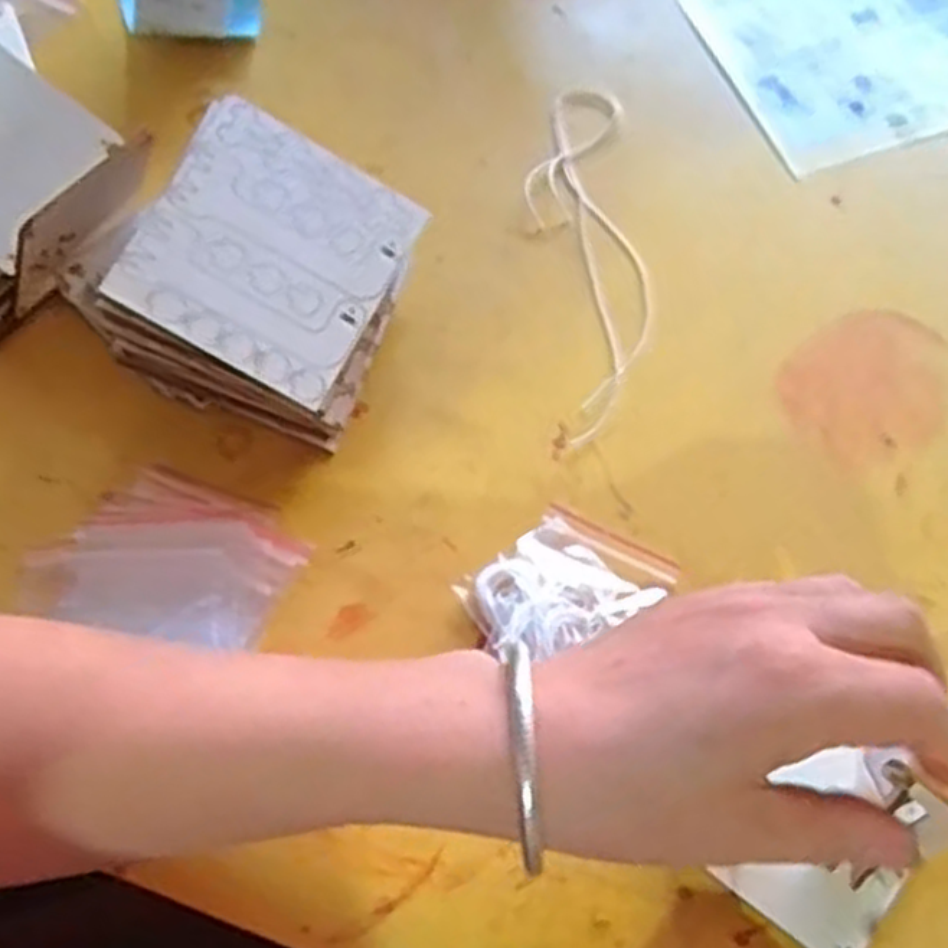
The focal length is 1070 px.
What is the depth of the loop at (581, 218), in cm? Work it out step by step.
Edge pixels: (565, 91), (604, 425)
Physical size ≈ 15.5 cm
Apparent size = √((604 - 565)² + (425 - 91)²) = 336 px
Depth = focal length · physical size / apparent size = 1070 · 15.5 / 336 = 49.4 cm
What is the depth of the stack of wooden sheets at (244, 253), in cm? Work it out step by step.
Edge pixels: (75, 259), (346, 424)
Physical size ≈ 12.8 cm
Apparent size = √((346 - 75)² + (424 - 259)²) = 317 px
Depth = focal length · physical size / apparent size = 1070 · 12.8 / 317 = 43.2 cm
